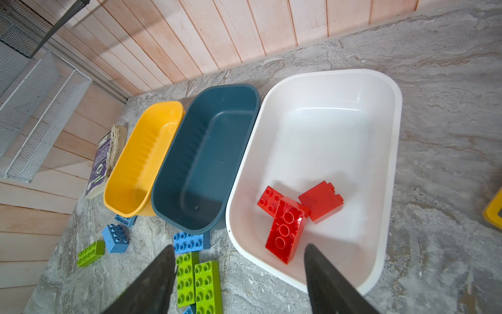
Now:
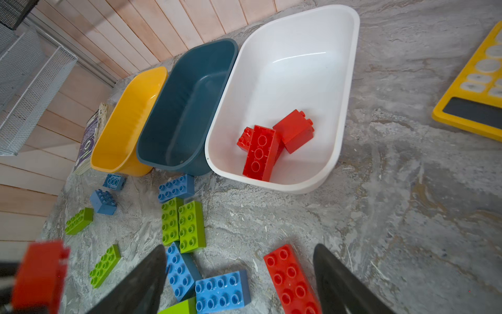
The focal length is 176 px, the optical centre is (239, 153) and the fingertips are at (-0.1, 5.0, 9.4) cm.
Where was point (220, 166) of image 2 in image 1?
[241, 239]
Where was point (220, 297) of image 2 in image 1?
out of view
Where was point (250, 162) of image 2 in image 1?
[274, 236]
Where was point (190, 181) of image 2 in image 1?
[206, 237]
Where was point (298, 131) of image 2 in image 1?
[328, 208]
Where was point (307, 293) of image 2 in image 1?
out of view
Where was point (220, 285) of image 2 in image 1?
out of view
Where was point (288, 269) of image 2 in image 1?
out of view
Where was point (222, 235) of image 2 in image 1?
[240, 305]
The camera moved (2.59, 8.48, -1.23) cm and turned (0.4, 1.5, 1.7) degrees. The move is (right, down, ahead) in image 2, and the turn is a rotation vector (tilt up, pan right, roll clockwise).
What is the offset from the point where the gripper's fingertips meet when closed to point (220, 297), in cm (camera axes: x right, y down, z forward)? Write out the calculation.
Same point in image 1: out of view, so can't triangulate
Depth ≈ 19.8 cm
Right of the camera ≈ -2.1 cm
Down from the camera ≈ 15.2 cm
Offset = (right, down, depth) - fingertips = (-2.1, 15.2, 19.8) - (-0.1, 5.0, 9.4) = (-2.0, 10.2, 10.4) cm
If I closed now, would that point be between the fingertips? no
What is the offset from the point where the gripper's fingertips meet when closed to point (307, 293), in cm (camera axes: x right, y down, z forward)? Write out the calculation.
Same point in image 1: out of view, so can't triangulate
Depth ≈ 16.8 cm
Right of the camera ≈ 6.6 cm
Down from the camera ≈ 12.6 cm
Offset = (right, down, depth) - fingertips = (6.6, 12.6, 16.8) - (-0.1, 5.0, 9.4) = (6.7, 7.6, 7.4) cm
If I closed now, would that point be between the fingertips? no
